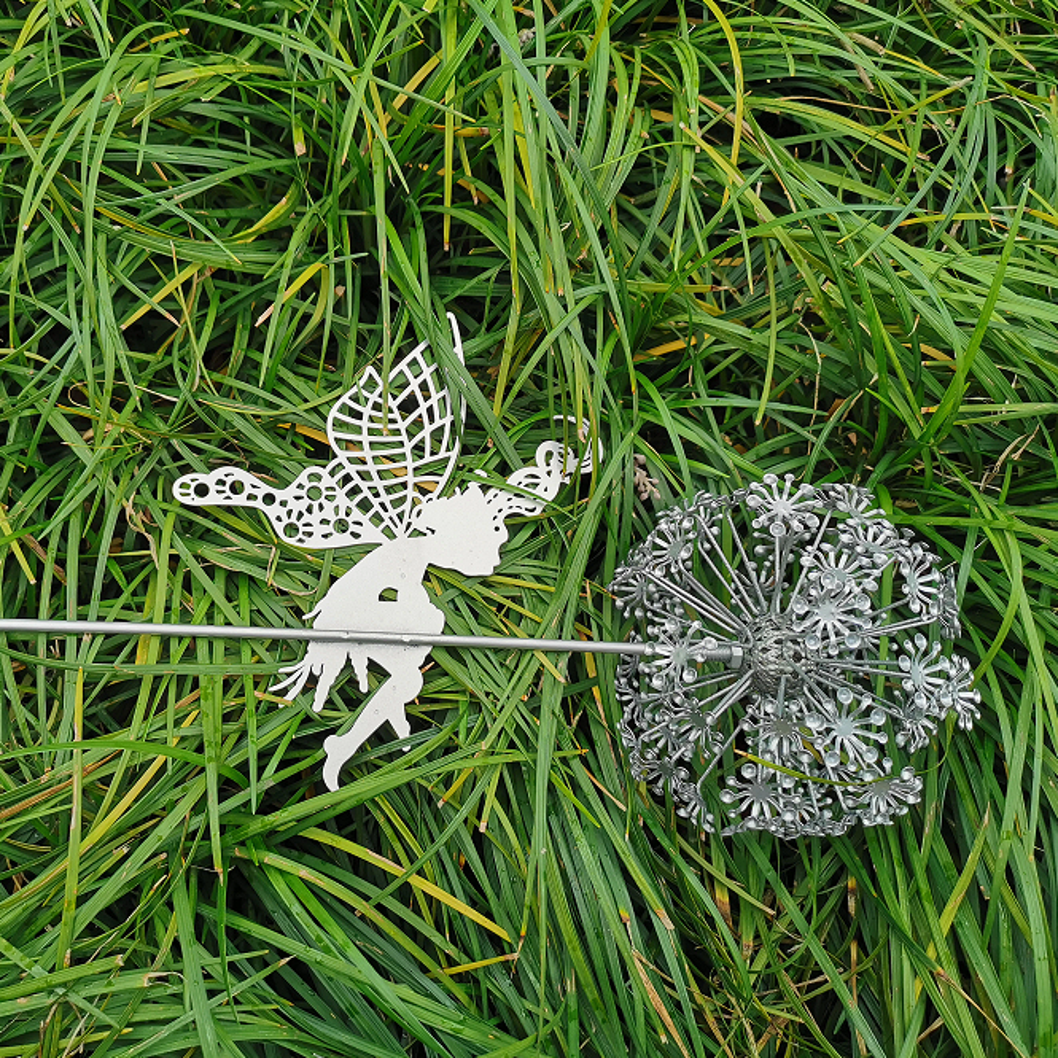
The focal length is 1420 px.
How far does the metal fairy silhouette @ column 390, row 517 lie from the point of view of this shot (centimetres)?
Roughly 62.8 centimeters
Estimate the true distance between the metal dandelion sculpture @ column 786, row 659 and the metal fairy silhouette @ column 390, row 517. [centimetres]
Roughly 18.4 centimeters
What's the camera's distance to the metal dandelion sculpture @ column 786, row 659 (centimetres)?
Roughly 56.8 centimeters
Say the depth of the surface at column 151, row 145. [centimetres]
Roughly 63.9 centimeters
